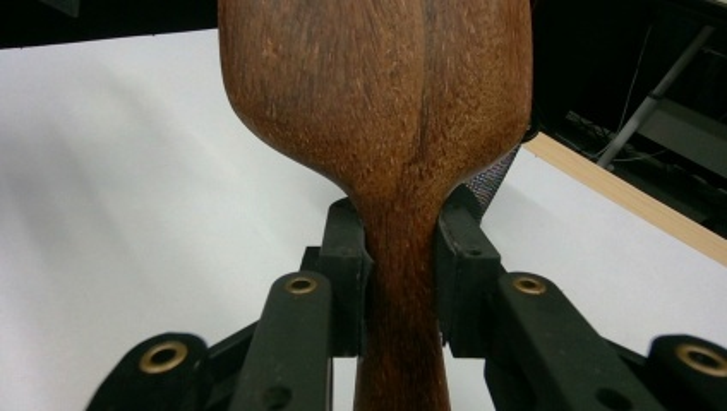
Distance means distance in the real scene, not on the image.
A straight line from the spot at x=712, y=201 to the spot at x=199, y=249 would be 219.5 cm long.
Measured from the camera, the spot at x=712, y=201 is 166.1 cm away.
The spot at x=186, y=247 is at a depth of 24.2 cm.
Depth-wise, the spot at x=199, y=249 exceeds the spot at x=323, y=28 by 15.9 cm.
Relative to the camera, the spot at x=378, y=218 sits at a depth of 8.7 cm.
